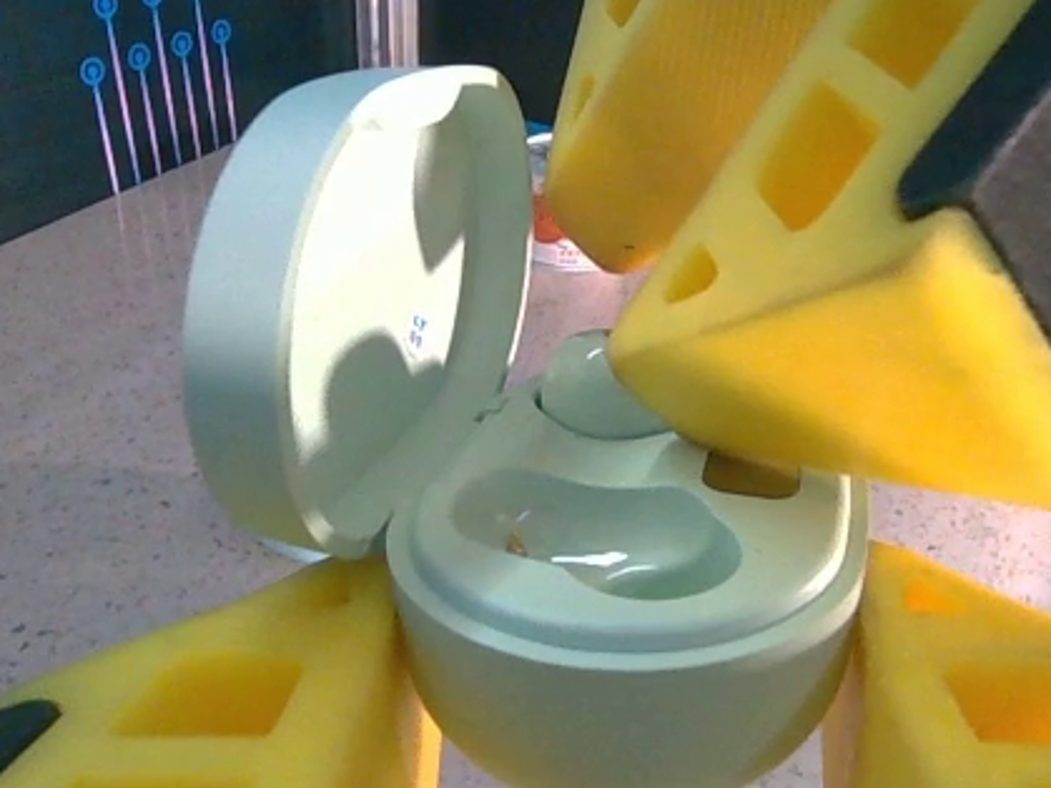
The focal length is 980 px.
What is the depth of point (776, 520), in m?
0.08
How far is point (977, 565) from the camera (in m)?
0.41
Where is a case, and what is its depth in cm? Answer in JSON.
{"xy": [640, 653], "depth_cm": 6.5}
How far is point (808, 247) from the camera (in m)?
0.07
